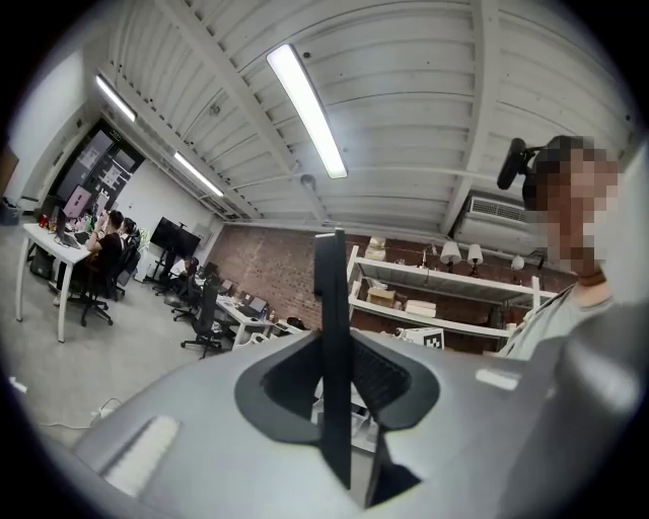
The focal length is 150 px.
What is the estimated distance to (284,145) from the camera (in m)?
1.632

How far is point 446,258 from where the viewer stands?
1326mm

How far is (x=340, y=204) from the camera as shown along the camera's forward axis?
2498 mm

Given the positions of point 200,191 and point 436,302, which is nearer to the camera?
point 436,302

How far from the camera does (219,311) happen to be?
2.690 m

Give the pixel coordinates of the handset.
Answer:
[332,334]

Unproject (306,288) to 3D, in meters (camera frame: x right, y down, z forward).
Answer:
(-0.332, 0.515, 2.408)

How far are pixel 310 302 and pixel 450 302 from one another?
1937 millimetres

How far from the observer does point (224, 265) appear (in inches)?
136.14

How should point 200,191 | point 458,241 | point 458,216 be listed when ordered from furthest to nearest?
point 200,191
point 458,241
point 458,216

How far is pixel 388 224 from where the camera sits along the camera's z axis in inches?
100.64

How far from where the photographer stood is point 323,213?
2.749 meters

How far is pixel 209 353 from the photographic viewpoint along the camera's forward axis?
1661 mm

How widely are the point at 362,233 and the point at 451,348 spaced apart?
6.579ft

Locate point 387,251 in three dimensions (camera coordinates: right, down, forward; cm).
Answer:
(90.2, -6.6, 220.2)

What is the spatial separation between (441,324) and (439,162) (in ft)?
5.178

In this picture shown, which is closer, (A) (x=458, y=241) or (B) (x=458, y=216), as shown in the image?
(B) (x=458, y=216)

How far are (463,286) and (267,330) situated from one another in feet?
8.672
